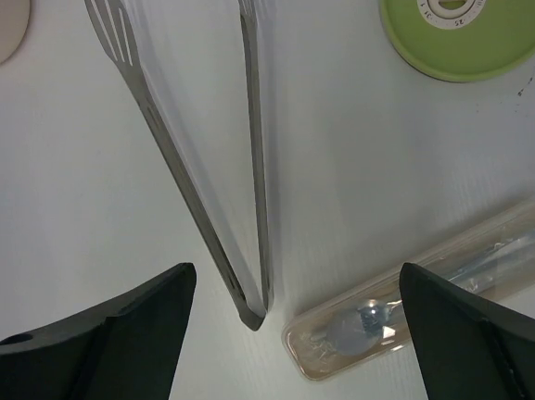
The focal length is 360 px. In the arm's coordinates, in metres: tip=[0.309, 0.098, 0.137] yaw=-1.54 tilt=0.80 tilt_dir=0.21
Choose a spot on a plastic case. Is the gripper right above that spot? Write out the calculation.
Plastic case: at (499, 277)
Spot straight below the gripper: (329, 237)
Error right in the image ≈ 0.117 m
Error up in the image ≈ -0.026 m
Image right, in the arm's axes = (cos(yaw), sin(yaw)) = (cos(-1.54), sin(-1.54)) = (0.031, -1.000)
Image up, in the arm's axes = (-sin(yaw), cos(yaw)) = (1.000, 0.031)
Move = error right × image right + error up × image up = 0.117 × (0.031, -1.000) + (-0.026) × (1.000, 0.031) = (-0.022, -0.118) m
Target = tip + move = (0.309, 0.098) + (-0.022, -0.118) = (0.287, -0.020) m
Length of the move = √((-0.022)² + (-0.118)²) = 0.120 m
Lined up (within 0.02 m)? 0.120 ≥ 0.02, so no
